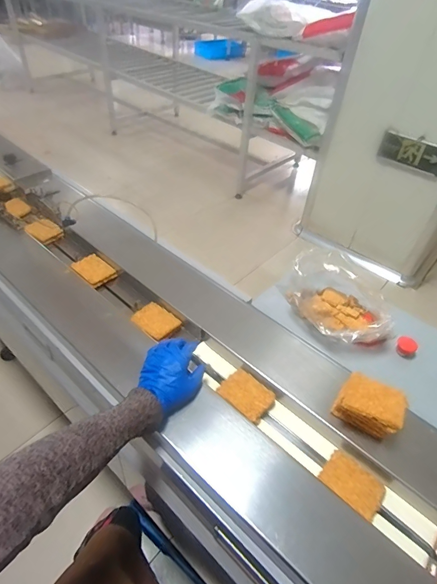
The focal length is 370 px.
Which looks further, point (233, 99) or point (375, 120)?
point (233, 99)

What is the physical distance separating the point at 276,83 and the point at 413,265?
1.319m

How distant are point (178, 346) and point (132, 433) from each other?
18.1 centimetres

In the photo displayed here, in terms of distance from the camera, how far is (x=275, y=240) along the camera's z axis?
2269mm

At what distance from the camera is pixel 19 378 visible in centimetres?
165.6

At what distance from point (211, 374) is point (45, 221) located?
0.637 metres

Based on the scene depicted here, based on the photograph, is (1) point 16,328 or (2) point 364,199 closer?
(1) point 16,328

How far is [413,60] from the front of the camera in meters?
1.661

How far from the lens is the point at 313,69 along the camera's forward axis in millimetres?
2021

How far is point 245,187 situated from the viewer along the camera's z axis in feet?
8.890

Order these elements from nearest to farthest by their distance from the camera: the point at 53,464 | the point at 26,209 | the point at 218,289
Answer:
the point at 53,464 < the point at 218,289 < the point at 26,209

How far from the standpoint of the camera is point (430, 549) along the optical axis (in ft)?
1.780

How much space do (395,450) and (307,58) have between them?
2.092m

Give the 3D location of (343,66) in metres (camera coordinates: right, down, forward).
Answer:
(0.639, -1.149, 1.860)

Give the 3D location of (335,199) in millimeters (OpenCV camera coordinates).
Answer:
(698, -550, 2181)

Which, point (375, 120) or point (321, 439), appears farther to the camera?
point (375, 120)

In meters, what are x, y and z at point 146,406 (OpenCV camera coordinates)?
(-0.108, 0.171, 0.555)

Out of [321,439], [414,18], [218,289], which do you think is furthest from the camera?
[414,18]

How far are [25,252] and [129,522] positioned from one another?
0.702 meters

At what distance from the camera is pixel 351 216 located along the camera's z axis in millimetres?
2175

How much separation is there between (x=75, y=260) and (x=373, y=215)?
5.717ft

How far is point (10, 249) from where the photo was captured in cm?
96.4

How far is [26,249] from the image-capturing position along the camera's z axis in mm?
968
